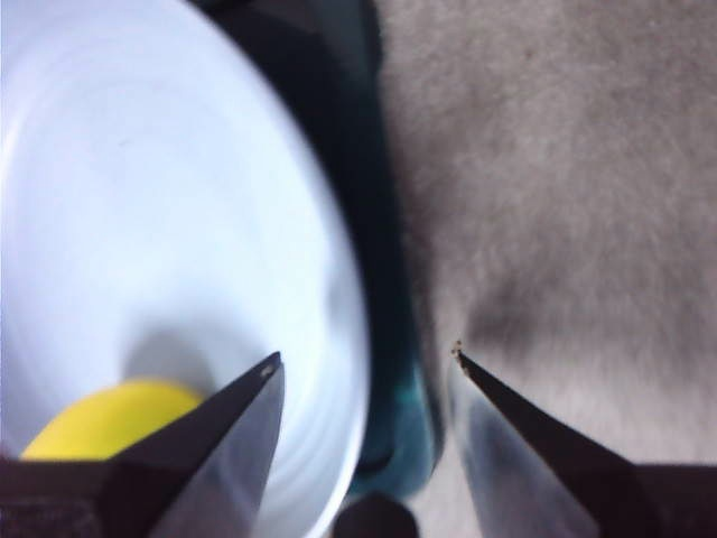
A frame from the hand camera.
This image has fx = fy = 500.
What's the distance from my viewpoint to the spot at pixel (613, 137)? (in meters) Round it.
0.12 m from the camera.
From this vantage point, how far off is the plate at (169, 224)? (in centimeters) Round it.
18 cm.
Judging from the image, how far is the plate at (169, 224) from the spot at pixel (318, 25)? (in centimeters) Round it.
Best guess: 9 cm.
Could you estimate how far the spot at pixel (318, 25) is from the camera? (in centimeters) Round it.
14 cm, roughly.
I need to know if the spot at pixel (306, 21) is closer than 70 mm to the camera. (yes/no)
no
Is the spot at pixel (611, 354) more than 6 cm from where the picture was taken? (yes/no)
yes
